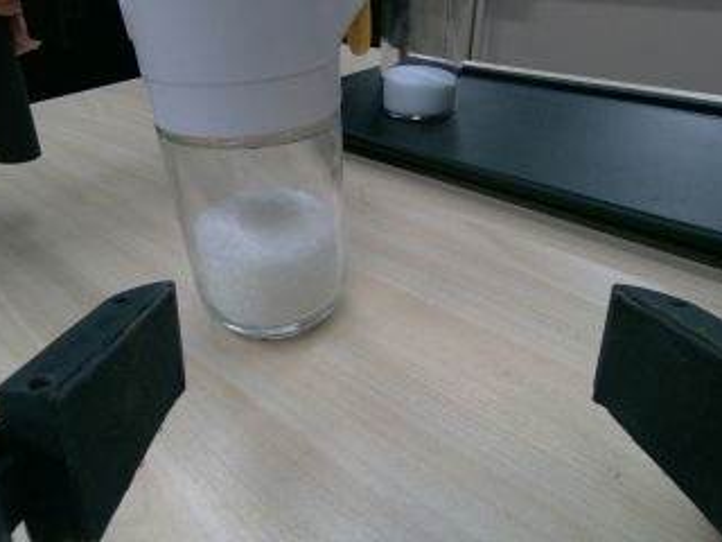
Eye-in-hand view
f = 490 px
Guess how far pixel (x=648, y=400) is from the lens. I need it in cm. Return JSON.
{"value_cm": 8.7}
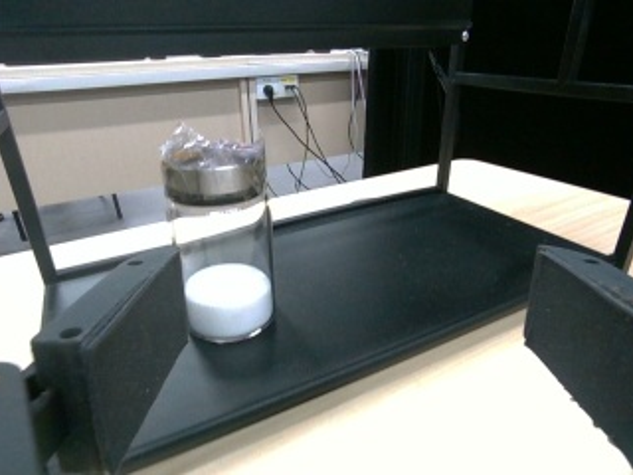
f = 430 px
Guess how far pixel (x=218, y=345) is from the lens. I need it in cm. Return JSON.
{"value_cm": 25.4}
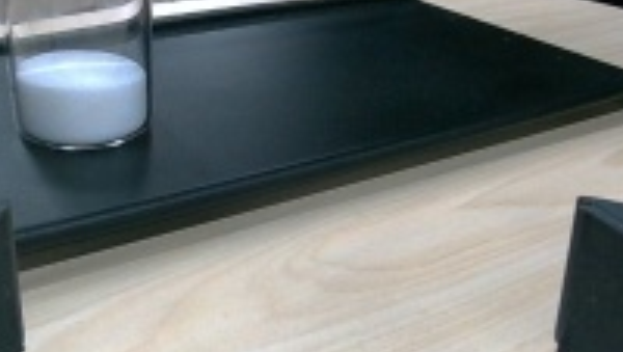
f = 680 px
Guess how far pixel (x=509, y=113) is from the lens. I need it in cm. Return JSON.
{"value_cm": 31.7}
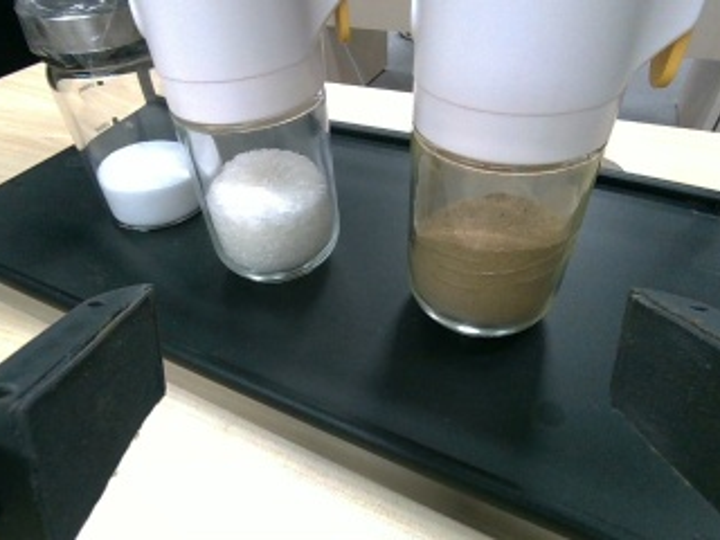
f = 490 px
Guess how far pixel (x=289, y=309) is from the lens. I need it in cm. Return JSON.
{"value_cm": 21.4}
